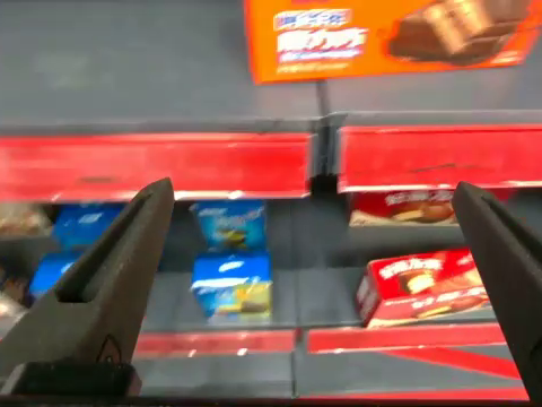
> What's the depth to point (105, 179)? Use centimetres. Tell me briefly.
Relative to the camera, point (105, 179) sits at a depth of 23.0 cm.
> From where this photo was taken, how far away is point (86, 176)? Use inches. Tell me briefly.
The range from the camera to point (86, 176) is 9.0 in.
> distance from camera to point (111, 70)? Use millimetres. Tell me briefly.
From where the picture was taken, point (111, 70) is about 245 mm away.
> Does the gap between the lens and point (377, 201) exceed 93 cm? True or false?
False.
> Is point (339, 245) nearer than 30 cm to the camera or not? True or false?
False.
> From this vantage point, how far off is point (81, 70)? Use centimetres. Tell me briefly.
Along the camera's viewing axis, point (81, 70) is 24.6 cm out.
